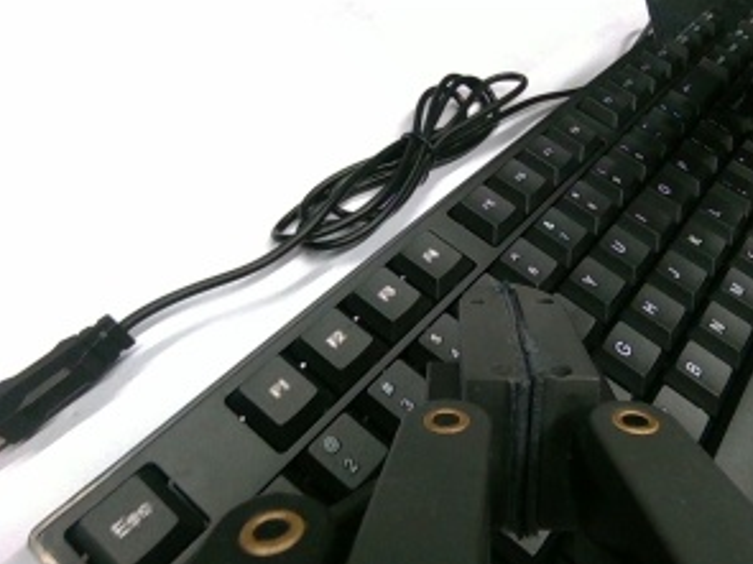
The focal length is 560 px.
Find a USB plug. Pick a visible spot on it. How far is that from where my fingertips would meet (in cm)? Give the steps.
Where the fingertips would meet: pixel (504, 332), depth ≈ 11.4 cm
USB plug: pixel (29, 396), depth ≈ 13.0 cm
Ahead = object depth - fingertip depth = 13.0 - 11.4 = 1.6 cm
Right of the fingertips ≈ -11.1 cm
Down from the fingertips ≈ 1.6 cm
Straight-line distance = sqrt(ahead^2 + right^2 + down^2) = sqrt(1.6^2 + (-11.1)^2 + 1.6^2) = 11.3 cm
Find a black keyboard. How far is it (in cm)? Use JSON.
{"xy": [677, 207], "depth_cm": 19.3}
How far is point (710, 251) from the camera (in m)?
0.18
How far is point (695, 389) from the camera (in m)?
0.15
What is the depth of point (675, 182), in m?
0.20
